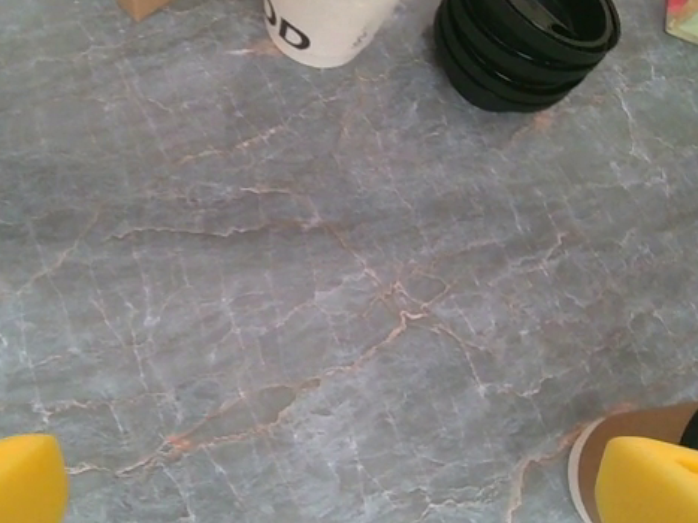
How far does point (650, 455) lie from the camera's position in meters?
0.09

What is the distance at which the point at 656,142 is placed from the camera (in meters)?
0.37

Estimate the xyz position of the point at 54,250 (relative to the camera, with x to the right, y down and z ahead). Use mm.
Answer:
(-135, -5, 263)

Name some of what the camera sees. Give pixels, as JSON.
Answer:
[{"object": "loose black lids", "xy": [525, 14]}]

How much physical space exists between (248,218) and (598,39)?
0.20 meters

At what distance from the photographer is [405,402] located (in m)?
0.29

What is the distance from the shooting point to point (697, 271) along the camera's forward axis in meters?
0.35

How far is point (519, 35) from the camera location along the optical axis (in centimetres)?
28.0

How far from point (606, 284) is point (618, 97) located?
12.4 cm

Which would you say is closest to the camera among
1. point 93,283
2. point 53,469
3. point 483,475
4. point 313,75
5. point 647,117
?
point 53,469

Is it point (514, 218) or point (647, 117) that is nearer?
point (514, 218)

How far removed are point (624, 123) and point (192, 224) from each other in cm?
27.0

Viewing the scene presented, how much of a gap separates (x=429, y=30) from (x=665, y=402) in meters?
0.25

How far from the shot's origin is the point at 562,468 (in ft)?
1.00

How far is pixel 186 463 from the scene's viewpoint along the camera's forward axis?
0.845 feet

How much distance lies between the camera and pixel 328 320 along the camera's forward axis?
0.29 m

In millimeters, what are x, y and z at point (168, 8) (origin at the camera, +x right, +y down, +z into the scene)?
(-97, -136, 307)

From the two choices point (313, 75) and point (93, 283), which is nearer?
point (93, 283)
